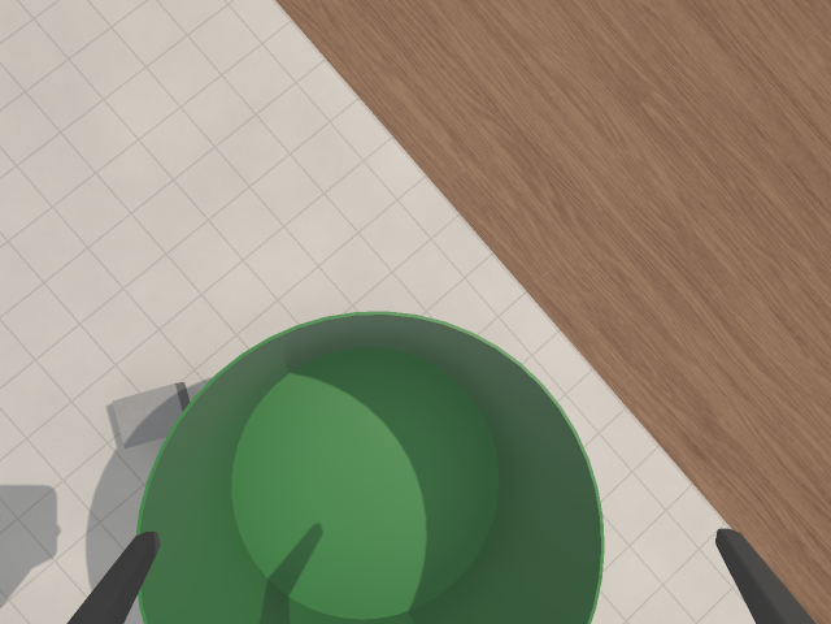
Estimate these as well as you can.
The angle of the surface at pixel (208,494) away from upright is 7 degrees.
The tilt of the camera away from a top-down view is 7 degrees.
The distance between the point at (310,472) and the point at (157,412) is 7.0 cm.
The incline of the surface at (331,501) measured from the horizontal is 0 degrees.
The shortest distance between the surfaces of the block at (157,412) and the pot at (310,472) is 1.6 cm.
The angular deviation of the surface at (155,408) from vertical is 90 degrees.
